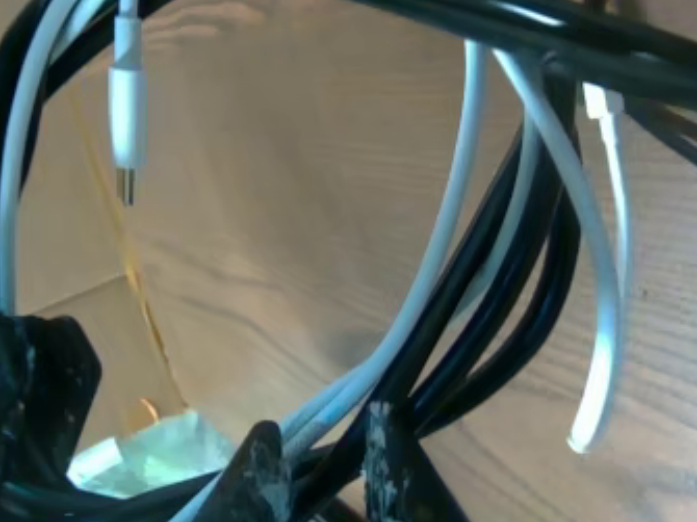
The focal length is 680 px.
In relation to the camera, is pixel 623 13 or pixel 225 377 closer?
pixel 623 13

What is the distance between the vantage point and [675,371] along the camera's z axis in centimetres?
23.9

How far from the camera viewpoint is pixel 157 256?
747mm

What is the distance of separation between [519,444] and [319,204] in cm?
16.9

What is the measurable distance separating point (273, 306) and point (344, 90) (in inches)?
9.18

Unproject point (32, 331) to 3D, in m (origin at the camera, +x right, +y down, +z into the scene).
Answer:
(-0.054, 0.012, 0.112)

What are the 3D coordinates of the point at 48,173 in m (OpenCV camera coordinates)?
(-0.355, -0.104, 0.775)

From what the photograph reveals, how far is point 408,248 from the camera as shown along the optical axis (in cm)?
34.0

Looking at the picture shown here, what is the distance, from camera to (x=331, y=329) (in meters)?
0.452

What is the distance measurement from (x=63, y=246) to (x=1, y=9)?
28.0 cm

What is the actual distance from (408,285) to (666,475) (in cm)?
14.4

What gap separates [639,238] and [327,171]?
7.30 inches

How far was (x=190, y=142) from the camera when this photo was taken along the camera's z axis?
525 mm

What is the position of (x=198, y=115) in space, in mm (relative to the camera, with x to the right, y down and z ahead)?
(-112, -108, 492)

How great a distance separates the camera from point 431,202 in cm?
31.0

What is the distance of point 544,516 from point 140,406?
705 millimetres

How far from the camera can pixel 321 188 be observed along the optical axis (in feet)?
1.269

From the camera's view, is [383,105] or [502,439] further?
[502,439]

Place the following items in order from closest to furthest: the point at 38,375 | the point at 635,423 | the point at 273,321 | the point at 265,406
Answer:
the point at 38,375
the point at 635,423
the point at 273,321
the point at 265,406

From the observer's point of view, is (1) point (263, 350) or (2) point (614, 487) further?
(1) point (263, 350)

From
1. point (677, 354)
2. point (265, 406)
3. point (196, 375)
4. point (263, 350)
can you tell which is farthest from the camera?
point (196, 375)

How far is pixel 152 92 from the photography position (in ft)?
1.809

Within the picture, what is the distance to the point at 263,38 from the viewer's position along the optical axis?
1.221ft
